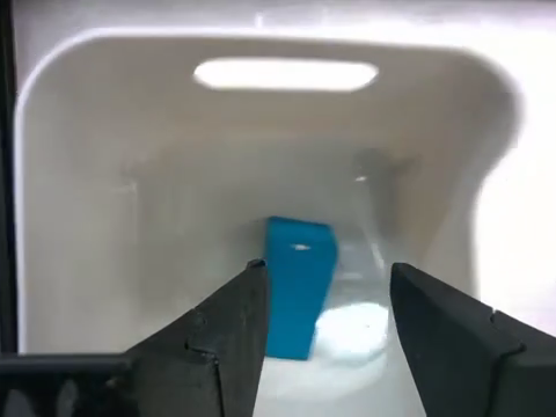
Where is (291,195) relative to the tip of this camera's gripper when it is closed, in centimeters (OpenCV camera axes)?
(-0.9, -2.7, 7.8)

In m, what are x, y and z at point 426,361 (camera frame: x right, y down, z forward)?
(0.033, 0.034, 0.081)

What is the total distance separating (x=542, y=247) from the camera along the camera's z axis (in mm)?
199

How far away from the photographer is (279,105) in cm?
18.2

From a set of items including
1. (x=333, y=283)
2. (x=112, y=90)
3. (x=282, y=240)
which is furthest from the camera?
(x=333, y=283)

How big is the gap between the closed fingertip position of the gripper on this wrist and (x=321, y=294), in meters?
0.062

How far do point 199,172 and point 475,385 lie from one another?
0.145m

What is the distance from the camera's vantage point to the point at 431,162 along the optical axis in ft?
0.641

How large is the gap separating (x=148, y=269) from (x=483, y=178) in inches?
7.05

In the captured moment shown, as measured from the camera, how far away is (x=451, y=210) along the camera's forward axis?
196 mm

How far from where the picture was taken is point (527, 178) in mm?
200

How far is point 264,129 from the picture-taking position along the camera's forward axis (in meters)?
0.180

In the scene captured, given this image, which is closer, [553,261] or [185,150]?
[185,150]

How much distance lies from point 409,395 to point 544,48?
8.10 inches

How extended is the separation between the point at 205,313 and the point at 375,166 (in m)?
0.142

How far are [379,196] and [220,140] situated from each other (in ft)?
0.276

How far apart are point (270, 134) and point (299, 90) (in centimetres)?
2.8

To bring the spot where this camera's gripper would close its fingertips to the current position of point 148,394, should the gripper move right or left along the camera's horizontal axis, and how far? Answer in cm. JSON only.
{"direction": "left", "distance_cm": 2.9}

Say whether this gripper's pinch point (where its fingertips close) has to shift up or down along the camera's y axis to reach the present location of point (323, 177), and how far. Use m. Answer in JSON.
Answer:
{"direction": "up", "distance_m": 0.035}

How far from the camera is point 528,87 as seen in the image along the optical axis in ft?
0.659

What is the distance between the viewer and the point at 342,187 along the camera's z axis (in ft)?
0.622

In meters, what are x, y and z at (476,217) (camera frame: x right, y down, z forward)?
(0.108, 0.005, 0.197)

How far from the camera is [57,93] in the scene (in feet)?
0.380

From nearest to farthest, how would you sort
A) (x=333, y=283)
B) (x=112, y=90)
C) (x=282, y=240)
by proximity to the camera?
1. (x=112, y=90)
2. (x=282, y=240)
3. (x=333, y=283)

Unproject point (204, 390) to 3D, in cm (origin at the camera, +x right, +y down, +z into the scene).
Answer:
(-1.0, 2.6, 5.4)

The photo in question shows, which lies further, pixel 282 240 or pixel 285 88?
pixel 285 88
